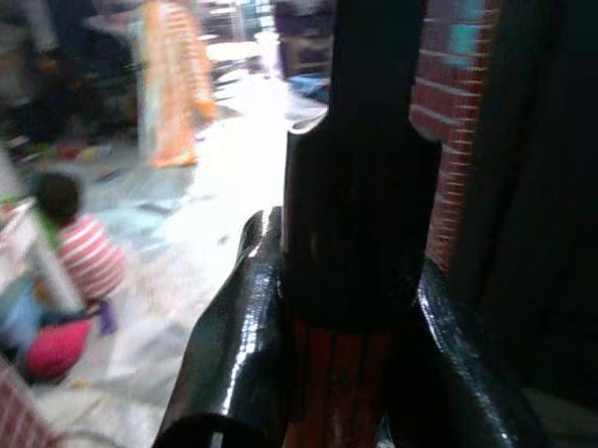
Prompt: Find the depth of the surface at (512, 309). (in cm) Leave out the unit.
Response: 85.0

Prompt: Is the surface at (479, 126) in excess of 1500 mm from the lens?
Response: nope

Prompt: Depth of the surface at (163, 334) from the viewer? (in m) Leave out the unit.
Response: 1.160

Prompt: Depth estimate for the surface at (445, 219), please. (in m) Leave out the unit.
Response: 0.737

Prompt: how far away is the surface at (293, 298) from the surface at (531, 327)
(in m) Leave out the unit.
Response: 0.970

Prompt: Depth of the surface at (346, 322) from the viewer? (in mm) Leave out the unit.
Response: 59

